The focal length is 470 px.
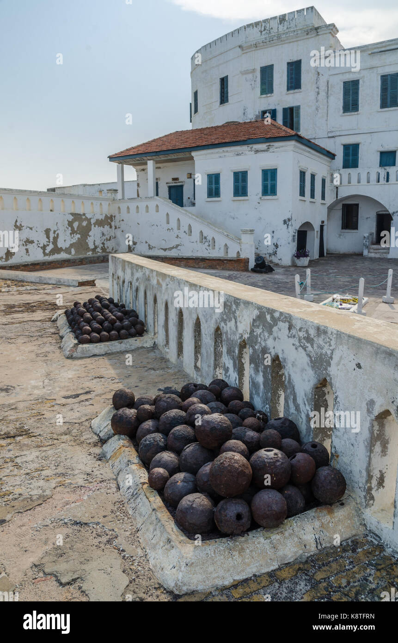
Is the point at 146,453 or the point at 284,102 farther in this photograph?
the point at 284,102

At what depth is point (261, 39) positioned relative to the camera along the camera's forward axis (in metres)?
30.5

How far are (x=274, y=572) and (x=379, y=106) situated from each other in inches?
1220

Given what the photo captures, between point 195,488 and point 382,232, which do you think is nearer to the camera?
point 195,488

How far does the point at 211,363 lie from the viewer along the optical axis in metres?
5.46

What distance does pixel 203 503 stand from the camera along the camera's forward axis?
3.03 meters

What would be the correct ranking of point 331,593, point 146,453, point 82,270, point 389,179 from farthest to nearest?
1. point 389,179
2. point 82,270
3. point 146,453
4. point 331,593

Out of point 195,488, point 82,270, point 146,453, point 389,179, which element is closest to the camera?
point 195,488

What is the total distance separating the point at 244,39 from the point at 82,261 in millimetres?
19003

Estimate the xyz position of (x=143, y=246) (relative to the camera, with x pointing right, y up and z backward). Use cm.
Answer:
(-323, 434, -2722)

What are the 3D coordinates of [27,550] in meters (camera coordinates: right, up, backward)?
(-1.08, -1.44, -2.97)

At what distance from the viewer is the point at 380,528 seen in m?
3.02

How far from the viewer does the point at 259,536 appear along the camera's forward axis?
2887 mm

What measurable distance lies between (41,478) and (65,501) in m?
0.47

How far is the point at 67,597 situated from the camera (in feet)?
8.43

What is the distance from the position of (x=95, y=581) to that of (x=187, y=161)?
29.8 m

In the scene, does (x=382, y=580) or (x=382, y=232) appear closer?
(x=382, y=580)

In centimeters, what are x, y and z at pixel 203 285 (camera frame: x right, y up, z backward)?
(6, 44, -570)

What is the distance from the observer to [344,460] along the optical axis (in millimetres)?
3346

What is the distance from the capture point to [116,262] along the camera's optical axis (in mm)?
10977

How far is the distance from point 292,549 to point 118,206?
27.0 meters

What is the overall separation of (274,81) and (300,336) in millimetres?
31389

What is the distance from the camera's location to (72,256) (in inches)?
1000
